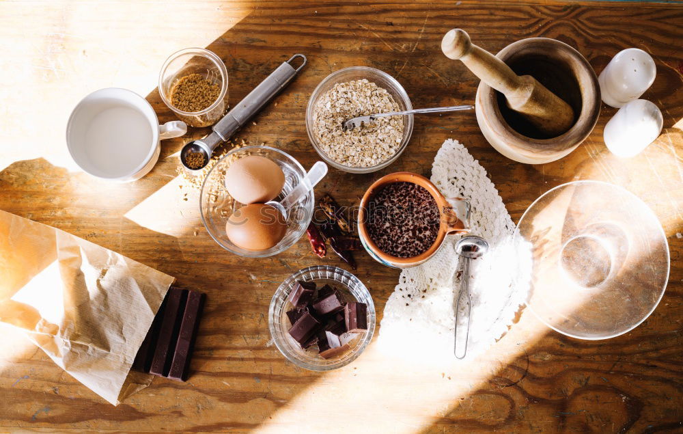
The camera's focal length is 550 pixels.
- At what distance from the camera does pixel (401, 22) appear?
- 58.4 cm
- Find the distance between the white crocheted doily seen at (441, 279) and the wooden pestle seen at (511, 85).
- 20.5 cm
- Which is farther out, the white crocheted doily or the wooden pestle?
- the white crocheted doily
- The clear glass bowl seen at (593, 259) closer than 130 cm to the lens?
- yes
